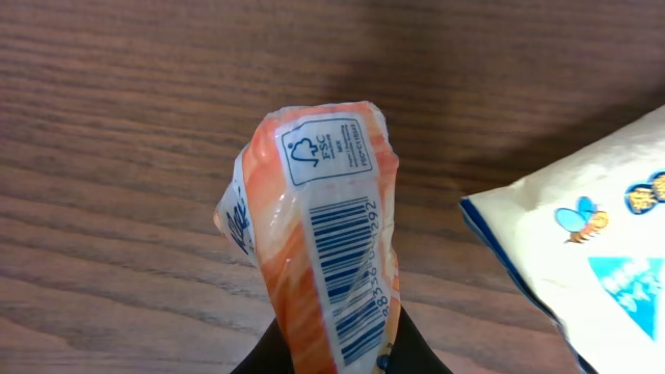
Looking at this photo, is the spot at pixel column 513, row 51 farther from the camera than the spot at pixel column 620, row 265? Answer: yep
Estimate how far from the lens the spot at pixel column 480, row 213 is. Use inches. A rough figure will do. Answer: roughly 5 inches
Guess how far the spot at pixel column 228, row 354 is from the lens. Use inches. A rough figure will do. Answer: roughly 6 inches
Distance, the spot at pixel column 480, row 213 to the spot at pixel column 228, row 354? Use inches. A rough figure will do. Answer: roughly 5 inches
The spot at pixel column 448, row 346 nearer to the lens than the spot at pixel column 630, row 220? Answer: nope
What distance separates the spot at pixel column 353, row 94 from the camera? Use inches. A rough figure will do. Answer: roughly 6 inches
